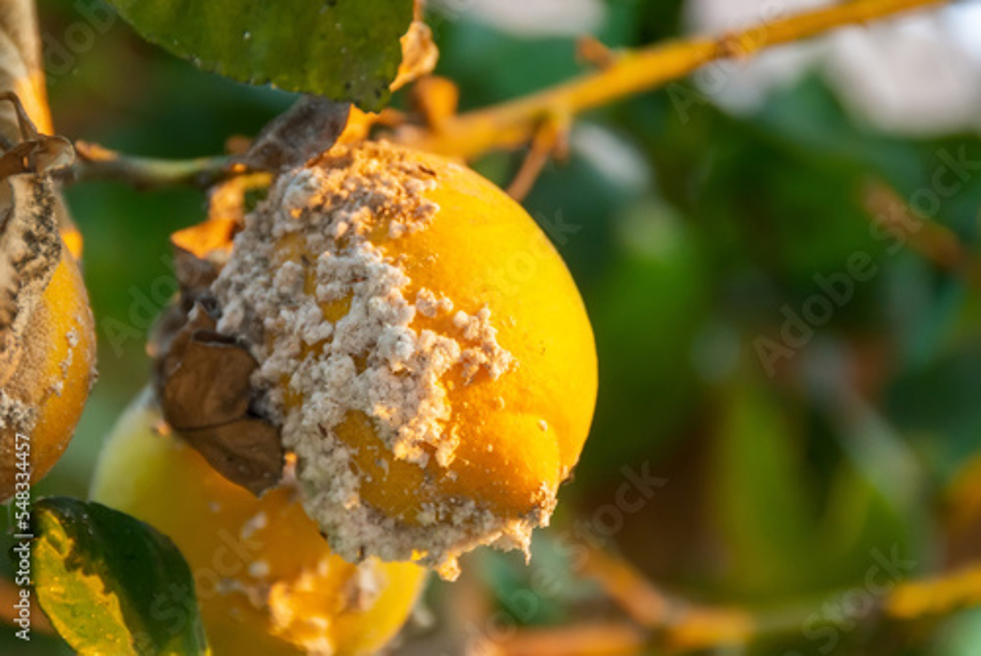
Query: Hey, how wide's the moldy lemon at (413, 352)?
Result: 5.5 cm
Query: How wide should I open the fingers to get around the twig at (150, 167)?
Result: 0.6 cm
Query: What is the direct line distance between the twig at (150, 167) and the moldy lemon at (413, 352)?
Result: 7.5 cm
